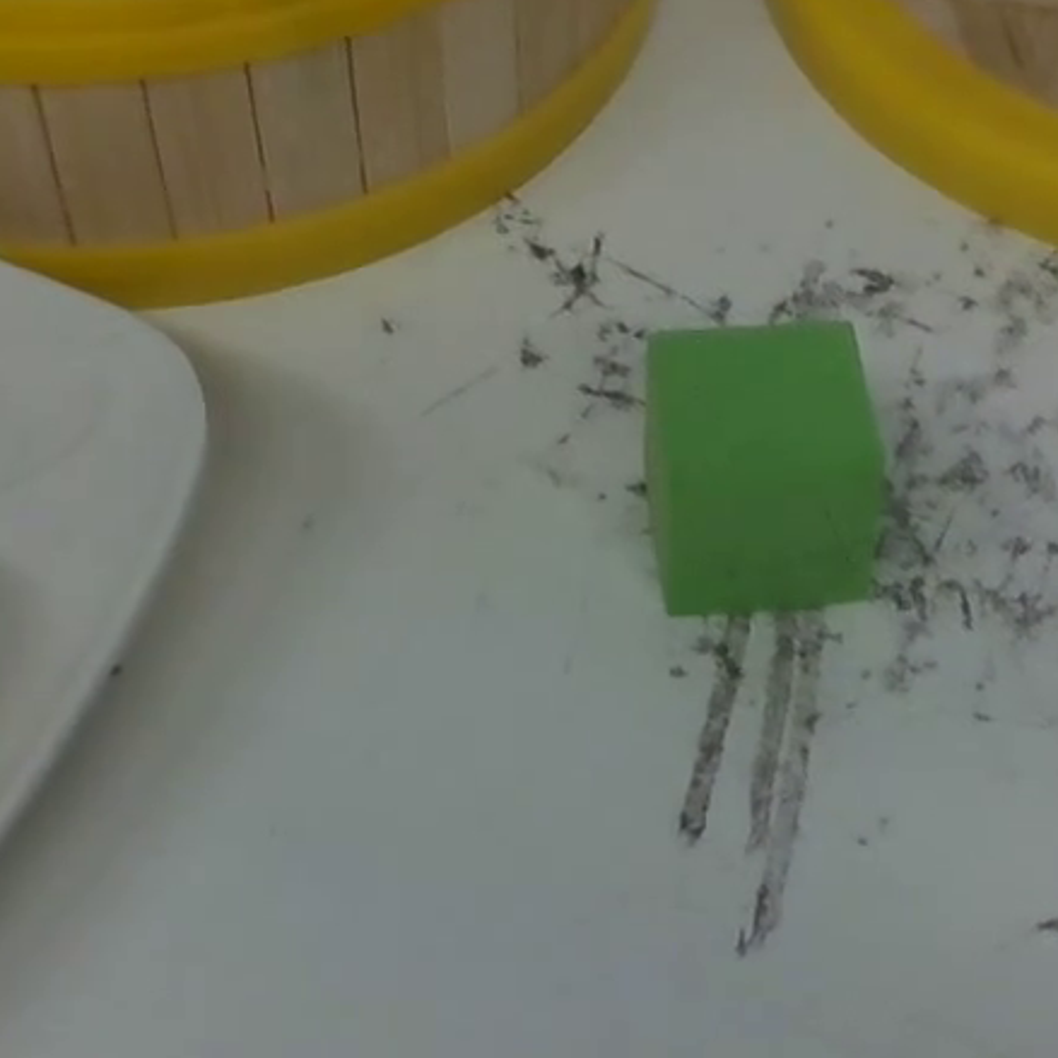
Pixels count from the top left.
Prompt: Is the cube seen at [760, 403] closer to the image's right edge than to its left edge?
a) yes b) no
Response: a

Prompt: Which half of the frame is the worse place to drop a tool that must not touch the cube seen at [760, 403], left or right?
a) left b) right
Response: b

